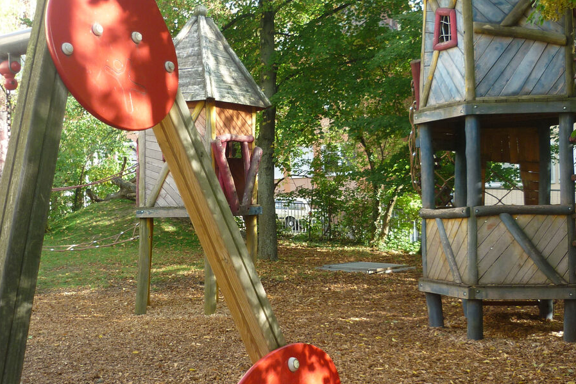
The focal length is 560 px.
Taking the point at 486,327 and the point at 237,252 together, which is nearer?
the point at 237,252

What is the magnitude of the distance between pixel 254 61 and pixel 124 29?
1177 centimetres

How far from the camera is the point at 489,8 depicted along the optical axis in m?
6.24

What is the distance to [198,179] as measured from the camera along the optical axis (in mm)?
2573

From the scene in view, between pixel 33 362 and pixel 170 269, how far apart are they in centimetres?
690

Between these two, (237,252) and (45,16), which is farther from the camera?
(237,252)

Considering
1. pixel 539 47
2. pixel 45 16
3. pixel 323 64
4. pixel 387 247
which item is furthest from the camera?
pixel 387 247

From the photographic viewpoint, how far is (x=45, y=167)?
1938 mm

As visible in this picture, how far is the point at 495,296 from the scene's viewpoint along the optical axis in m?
5.92

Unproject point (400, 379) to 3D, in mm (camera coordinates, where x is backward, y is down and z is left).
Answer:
(-4985, 1656, -995)

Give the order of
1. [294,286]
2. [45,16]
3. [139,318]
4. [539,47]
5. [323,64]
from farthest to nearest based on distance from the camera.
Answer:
[323,64] > [294,286] > [139,318] > [539,47] > [45,16]

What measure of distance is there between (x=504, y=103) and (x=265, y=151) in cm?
790

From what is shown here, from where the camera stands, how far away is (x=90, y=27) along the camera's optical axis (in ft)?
6.76

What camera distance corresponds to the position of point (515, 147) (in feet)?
24.9

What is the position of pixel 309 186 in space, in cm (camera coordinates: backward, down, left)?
(-2967, -27, -113)

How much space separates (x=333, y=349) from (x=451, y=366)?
1.25 metres

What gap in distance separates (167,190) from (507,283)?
4623mm

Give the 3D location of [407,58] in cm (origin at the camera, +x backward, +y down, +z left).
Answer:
(-1053, -250, -223)

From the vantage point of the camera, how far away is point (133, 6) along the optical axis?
7.44 ft

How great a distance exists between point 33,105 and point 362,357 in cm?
451

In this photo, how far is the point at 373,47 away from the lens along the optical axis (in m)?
13.4

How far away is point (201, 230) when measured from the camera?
2.67m
